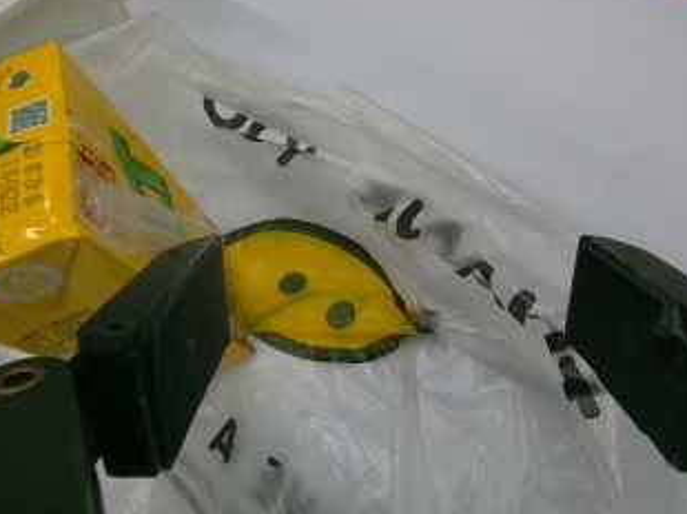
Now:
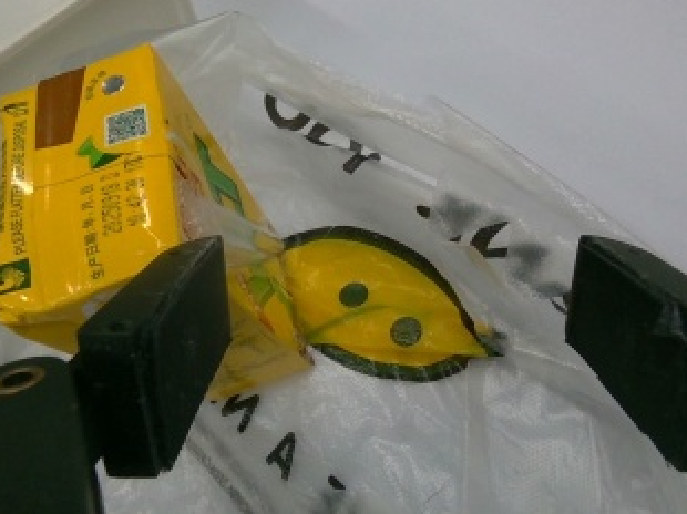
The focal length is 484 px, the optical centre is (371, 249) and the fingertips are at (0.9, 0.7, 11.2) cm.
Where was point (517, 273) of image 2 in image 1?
[438, 251]
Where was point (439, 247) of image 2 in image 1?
[369, 231]
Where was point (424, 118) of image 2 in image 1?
[335, 105]
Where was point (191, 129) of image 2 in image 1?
[105, 123]
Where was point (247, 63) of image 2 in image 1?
[170, 62]
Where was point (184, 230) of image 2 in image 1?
[84, 210]
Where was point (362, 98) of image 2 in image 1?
[278, 90]
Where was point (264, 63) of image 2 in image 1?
[187, 61]
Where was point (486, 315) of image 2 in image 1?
[415, 294]
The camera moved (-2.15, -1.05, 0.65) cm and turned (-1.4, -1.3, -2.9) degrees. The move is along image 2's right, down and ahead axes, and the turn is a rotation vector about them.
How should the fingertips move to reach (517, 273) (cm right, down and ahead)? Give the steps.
Same point in image 1: (438, 251)
Lens distortion: small
Without the rotation = (438, 251) rotated by (1.4, 1.3, 2.9) degrees = (449, 243)
Shift in x = 449 − 517 = -68 px
Pixels from centre = 449 − 371 = 78 px
Depth = (focal length × move right − pixels from centre × move ahead) ÷ shift = (484 × (-2.15) − 78 × 0.65) ÷ (-68) = (-1040.6 − 50.7) ÷ (-68) = -1091.3 ÷ (-68) = 16.0 cm
Right of the camera = (x − centre x) × depth ÷ focal length = (517 − 371) × 16.0 ÷ 484 = 4.8 cm
Down from the camera = (y − centre y) × depth ÷ focal length = (273 − 249) × 16.0 ÷ 484 = 0.8 cm
Offset = (right, down, depth) − fingertips = (4.8, 0.8, 16.0) − (0.9, 0.7, 11.2) = (3.9, 0.1, 4.8) cm
Between the fingers? no
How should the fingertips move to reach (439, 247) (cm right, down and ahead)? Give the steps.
Same point in image 1: (369, 231)
Lens distortion: small
Without the rotation = (369, 231) rotated by (1.4, 1.3, 2.9) degrees = (381, 219)
Shift in x = 381 − 439 = -58 px
Pixels from centre = 381 − 371 = 10 px
Depth = (focal length × move right − pixels from centre × move ahead) ÷ shift = (484 × (-2.15) − 10 × 0.65) ÷ (-58) = (-1040.6 − 6.5) ÷ (-58) = -1047.1 ÷ (-58) = 18.1 cm
Right of the camera = (x − centre x) × depth ÷ focal length = (439 − 371) × 18.1 ÷ 484 = 2.5 cm
Down from the camera = (y − centre y) × depth ÷ focal length = (247 − 249) × 18.1 ÷ 484 = -0.1 cm
Offset = (right, down, depth) − fingertips = (2.5, -0.1, 18.1) − (0.9, 0.7, 11.2) = (1.6, -0.8, 6.9) cm
Between the fingers? no
